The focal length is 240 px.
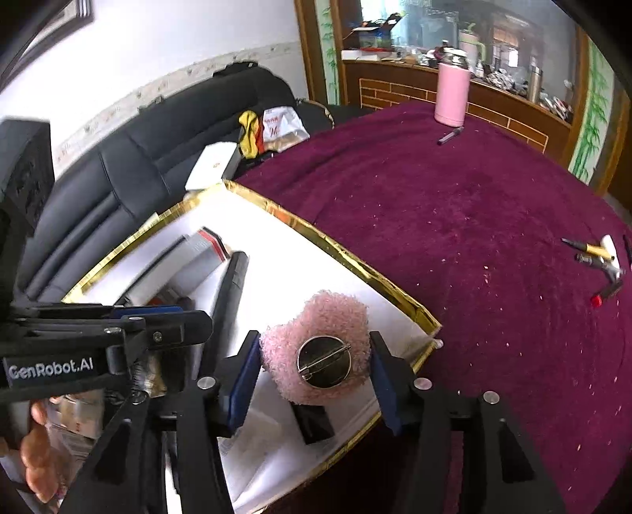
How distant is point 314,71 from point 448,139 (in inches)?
51.79

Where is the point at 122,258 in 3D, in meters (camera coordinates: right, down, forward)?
(-0.185, -0.014, 0.183)

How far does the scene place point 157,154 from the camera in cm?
75.8

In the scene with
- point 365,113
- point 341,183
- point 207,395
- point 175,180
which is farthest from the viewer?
point 365,113

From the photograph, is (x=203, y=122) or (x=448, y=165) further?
(x=203, y=122)

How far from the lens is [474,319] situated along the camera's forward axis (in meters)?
0.150

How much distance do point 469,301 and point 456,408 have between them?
0.124m

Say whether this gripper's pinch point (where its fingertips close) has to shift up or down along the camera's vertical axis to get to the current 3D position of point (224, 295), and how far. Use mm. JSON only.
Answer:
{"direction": "up", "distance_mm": 20}

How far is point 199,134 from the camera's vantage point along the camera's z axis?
33.81 inches

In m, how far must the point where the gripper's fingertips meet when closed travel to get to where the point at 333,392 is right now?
0.039

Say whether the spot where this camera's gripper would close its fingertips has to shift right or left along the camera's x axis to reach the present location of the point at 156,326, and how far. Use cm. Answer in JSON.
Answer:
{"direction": "left", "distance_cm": 7.6}

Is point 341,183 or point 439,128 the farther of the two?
point 439,128

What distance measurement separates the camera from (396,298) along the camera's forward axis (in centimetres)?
12.8

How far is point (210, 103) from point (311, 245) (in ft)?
3.692

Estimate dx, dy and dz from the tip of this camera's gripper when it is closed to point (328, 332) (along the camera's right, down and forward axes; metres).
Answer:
(0.006, -0.011, -0.027)

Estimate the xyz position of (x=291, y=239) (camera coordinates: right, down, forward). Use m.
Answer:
(-0.015, -0.024, 0.176)

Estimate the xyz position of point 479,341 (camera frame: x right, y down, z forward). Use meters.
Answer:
(0.121, 0.050, 0.140)

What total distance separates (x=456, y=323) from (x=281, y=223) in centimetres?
15.1

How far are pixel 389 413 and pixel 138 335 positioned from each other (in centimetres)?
10.1

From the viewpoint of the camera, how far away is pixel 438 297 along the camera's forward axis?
0.543 ft

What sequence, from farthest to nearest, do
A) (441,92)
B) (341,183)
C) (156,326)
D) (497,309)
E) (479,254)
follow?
(441,92) → (341,183) → (479,254) → (497,309) → (156,326)

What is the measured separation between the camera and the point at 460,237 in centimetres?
19.8

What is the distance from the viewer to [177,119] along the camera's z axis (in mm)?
776

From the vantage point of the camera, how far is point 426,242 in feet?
0.649

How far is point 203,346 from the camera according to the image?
0.147 metres

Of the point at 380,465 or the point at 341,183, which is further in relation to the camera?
the point at 341,183

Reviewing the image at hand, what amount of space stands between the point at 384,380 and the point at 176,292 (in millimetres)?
167
